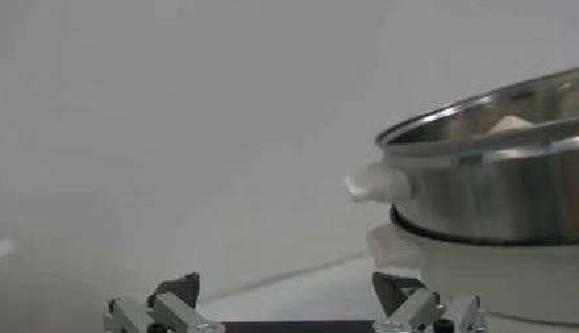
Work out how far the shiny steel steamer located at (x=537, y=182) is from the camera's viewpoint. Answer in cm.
Around 25.8 centimetres.
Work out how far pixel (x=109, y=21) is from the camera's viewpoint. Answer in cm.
Around 67.2 centimetres.
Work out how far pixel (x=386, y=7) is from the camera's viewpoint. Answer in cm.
Around 67.9 centimetres.
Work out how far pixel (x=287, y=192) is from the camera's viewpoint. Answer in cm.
Around 71.1 centimetres.
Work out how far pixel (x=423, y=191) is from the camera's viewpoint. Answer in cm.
Around 32.8 centimetres.
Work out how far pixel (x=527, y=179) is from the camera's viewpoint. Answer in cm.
Around 26.1 centimetres.
